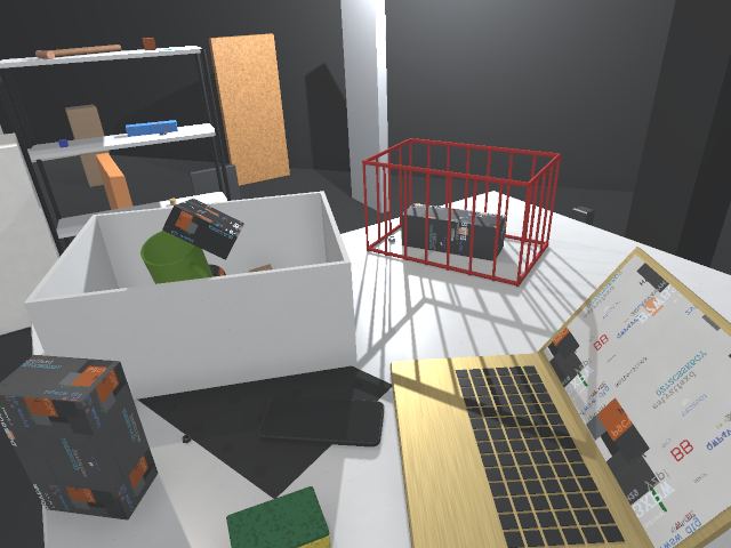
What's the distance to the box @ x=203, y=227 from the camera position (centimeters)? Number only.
69.1

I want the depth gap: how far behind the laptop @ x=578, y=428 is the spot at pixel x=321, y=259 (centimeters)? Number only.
37.8

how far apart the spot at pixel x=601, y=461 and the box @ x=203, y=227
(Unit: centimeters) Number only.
56.6

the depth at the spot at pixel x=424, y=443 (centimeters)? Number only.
59.7

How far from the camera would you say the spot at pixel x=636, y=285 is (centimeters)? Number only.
63.1

